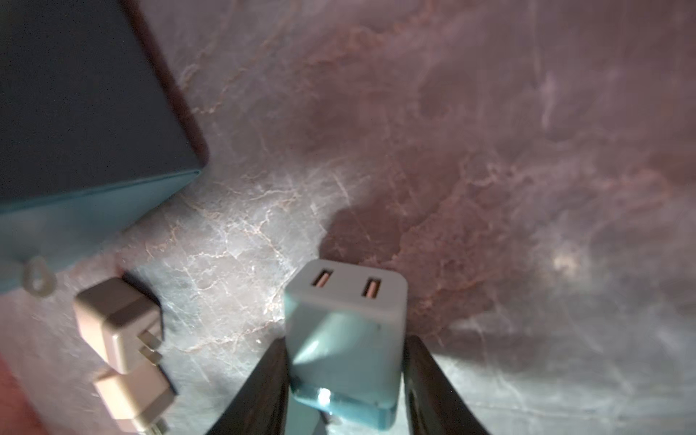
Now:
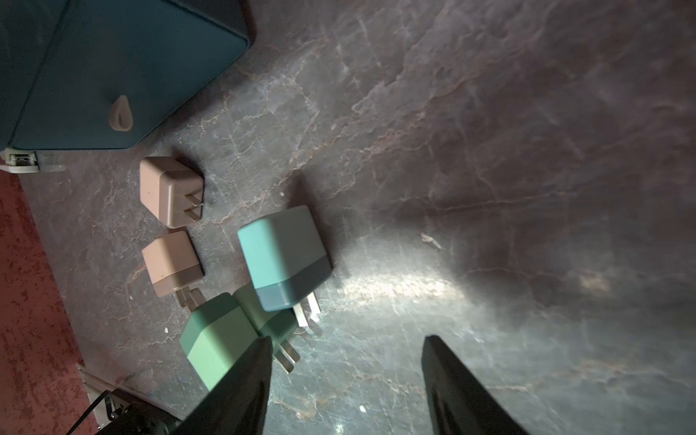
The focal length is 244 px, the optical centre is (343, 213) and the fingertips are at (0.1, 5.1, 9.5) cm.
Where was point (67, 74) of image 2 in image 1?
out of view
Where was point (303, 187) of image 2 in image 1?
[283, 341]
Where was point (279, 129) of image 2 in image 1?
[246, 276]
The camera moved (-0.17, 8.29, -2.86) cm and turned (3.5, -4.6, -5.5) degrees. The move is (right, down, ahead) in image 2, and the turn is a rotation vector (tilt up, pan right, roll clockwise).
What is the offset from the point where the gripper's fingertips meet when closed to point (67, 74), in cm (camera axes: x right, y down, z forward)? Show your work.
Match in image 1: out of view, so can't triangulate
Estimated depth ≈ 12.4 cm
Right of the camera ≈ -14.1 cm
Down from the camera ≈ -6.6 cm
Offset = (right, down, depth) − fingertips = (-14.1, -6.6, 12.4) − (0.1, 5.1, 9.5) = (-14.2, -11.7, 2.9) cm
Between the fingers? no
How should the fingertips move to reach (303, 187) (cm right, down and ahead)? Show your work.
Match in image 1: (283, 341)
Lens distortion: small
With the camera's turn undone = (283, 341) rotated by (-3.5, 4.6, 5.5) degrees = (289, 352)
Parallax in y = 352 − 187 = 165 px
Pixels from centre = 352 − 213 = 139 px
Depth = (focal length × move down − pixels from centre × move ahead) ÷ parallax = (244 × 8.29 − 139 × (-2.86)) ÷ 165 = (2022.76 − (-397.54)) ÷ 165 = 2420.3 ÷ 165 = 14.7 cm
Right of the camera = (x − centre x) × depth ÷ focal length = (303 − 343) × 14.7 ÷ 244 = -2.4 cm
Down from the camera = (y − centre y) × depth ÷ focal length = (187 − 213) × 14.7 ÷ 244 = -1.6 cm
Offset = (right, down, depth) − fingertips = (-2.4, -1.6, 14.7) − (0.1, 5.1, 9.5) = (-2.5, -6.7, 5.2) cm
Between the fingers? no
